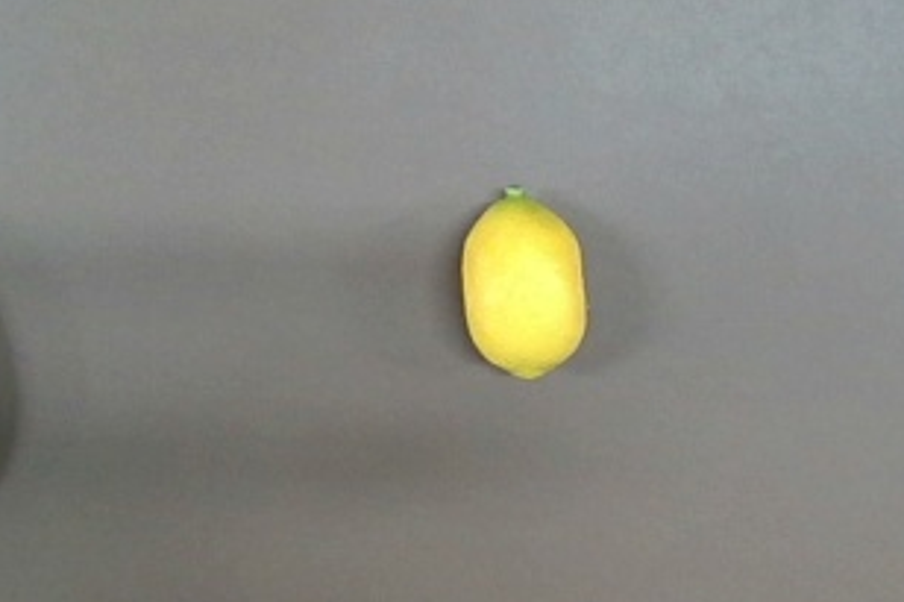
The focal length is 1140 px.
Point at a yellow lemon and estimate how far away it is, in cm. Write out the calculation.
Pixel: (526, 292)
Opposite edges: (515, 189), (531, 376)
Apparent size = √((531 − 515)² + (376 − 189)²) = 188 px
Real size ≈ 9.2 cm
Distance from the camera = focal length × real size / apparent size = 1140 × 9.2 / 188 = 55.8 cm
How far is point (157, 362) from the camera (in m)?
0.604
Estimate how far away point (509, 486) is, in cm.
61.9
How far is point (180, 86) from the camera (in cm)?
57.4
